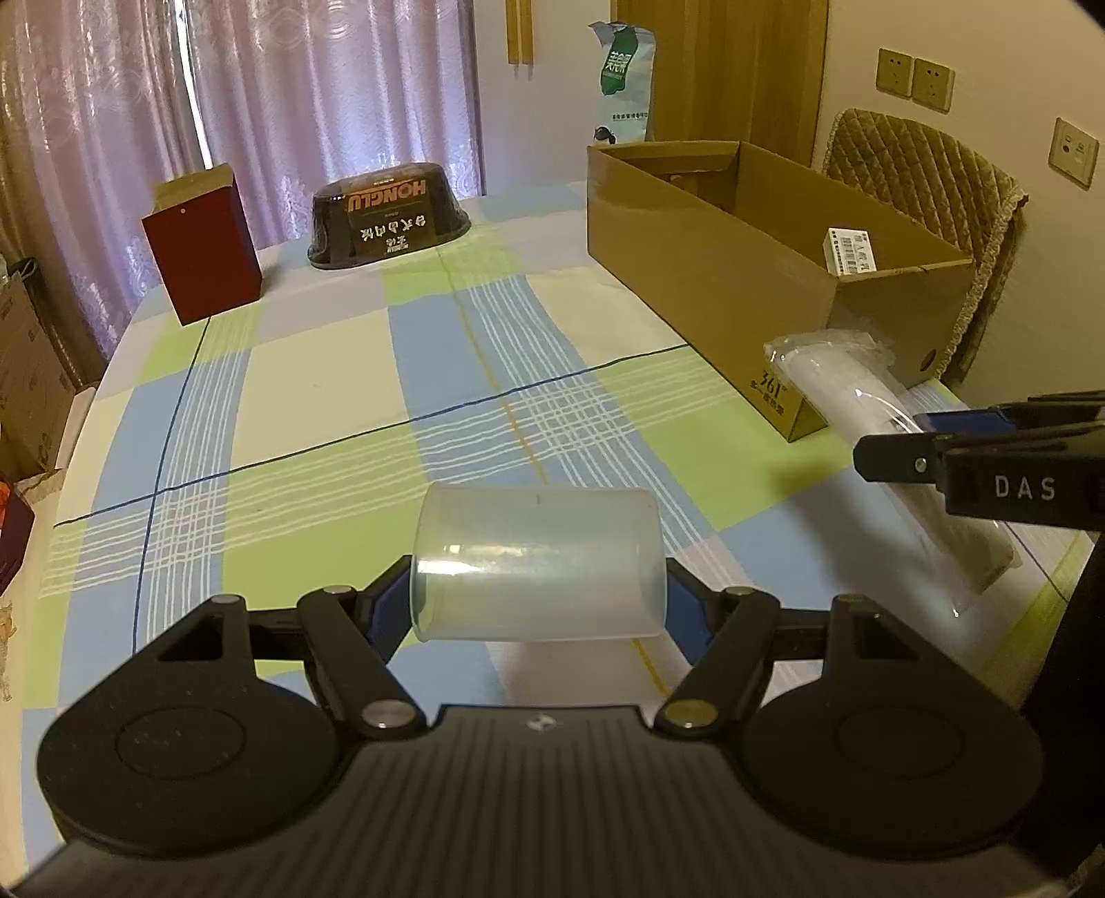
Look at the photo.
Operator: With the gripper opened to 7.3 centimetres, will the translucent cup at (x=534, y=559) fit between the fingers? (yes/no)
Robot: yes
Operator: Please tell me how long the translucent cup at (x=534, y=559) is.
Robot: 6.8 centimetres
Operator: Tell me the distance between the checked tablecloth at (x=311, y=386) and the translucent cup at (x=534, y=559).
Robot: 33.6 centimetres
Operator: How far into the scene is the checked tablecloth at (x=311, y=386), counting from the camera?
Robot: 40.1 centimetres
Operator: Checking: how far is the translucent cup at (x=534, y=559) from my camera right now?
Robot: 13.5 centimetres
